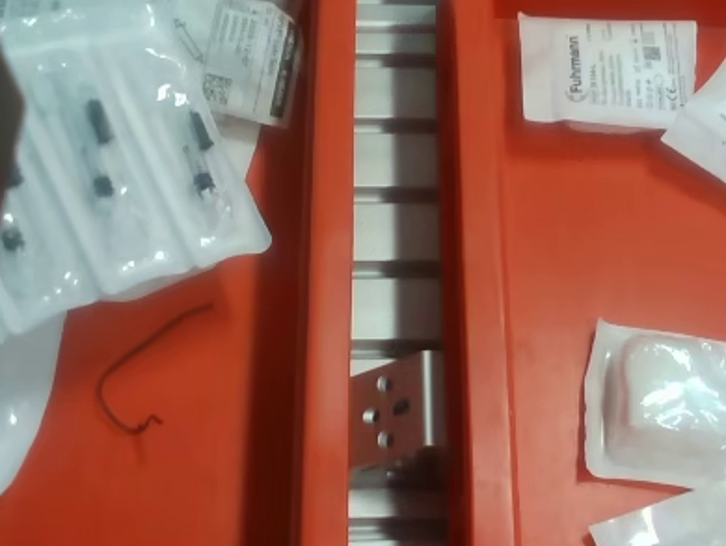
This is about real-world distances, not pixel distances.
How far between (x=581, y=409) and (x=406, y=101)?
177 mm

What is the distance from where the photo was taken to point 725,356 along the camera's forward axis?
47.4 centimetres

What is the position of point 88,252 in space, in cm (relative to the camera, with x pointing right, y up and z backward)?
(-10.6, 0.8, -44.5)

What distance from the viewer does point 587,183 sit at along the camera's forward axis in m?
0.54

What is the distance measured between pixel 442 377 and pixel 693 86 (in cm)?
20.5

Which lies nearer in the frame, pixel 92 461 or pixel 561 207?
pixel 92 461

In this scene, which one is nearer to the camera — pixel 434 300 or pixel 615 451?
pixel 615 451

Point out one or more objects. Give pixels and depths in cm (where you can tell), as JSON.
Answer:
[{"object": "bent dark wire", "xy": [101, 384]}, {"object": "red box", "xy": [570, 327], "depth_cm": 50.2}]

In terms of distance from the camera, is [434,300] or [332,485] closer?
[332,485]

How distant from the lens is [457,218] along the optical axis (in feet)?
1.48

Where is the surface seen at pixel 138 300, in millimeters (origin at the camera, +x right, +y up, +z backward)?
(-98, -12, -501)

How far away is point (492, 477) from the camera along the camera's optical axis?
392 millimetres

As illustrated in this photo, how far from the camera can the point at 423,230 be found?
1.724 ft

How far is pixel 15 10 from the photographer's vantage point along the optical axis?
1.701ft

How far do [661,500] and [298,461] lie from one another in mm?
162

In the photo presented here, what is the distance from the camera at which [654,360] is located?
467 mm

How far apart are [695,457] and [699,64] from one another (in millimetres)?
212

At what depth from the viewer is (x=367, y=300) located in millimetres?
508
